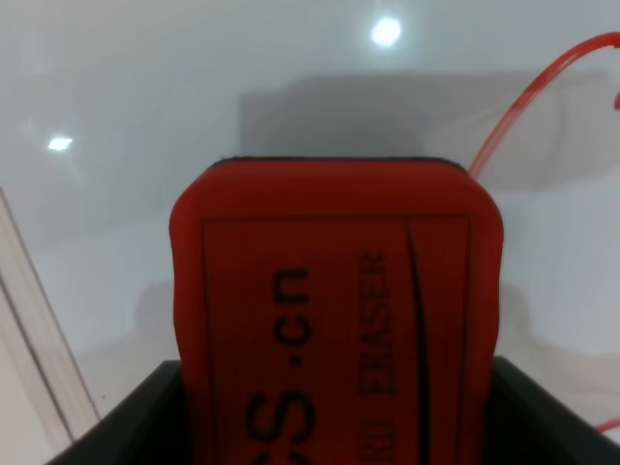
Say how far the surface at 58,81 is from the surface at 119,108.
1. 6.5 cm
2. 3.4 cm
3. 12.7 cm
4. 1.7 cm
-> 4. 1.7 cm
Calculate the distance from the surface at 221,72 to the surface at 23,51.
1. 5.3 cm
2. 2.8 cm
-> 1. 5.3 cm
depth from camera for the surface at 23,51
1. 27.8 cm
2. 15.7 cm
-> 2. 15.7 cm
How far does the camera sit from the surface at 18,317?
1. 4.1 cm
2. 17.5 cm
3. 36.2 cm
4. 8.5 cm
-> 2. 17.5 cm
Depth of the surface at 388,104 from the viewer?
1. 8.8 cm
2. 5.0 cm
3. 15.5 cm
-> 3. 15.5 cm
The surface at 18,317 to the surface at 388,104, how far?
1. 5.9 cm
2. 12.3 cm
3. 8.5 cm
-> 2. 12.3 cm
